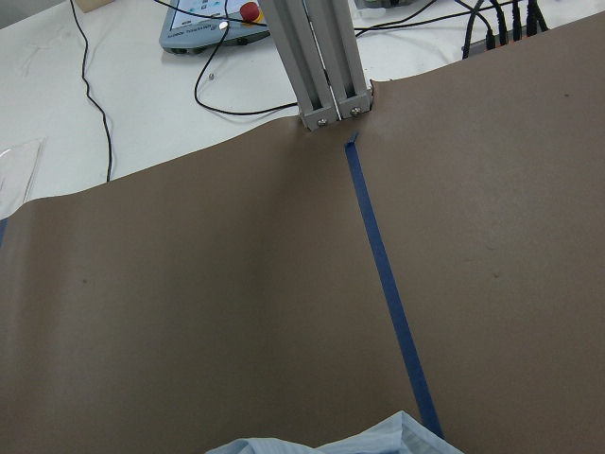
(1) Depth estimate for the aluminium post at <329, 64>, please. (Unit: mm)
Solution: About 364 mm
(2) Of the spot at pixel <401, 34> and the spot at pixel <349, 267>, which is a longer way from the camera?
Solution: The spot at pixel <401, 34>
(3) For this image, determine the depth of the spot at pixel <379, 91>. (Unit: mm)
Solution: About 423 mm
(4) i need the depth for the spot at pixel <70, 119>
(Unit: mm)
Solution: About 743 mm
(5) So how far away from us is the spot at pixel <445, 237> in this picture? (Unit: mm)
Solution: About 337 mm
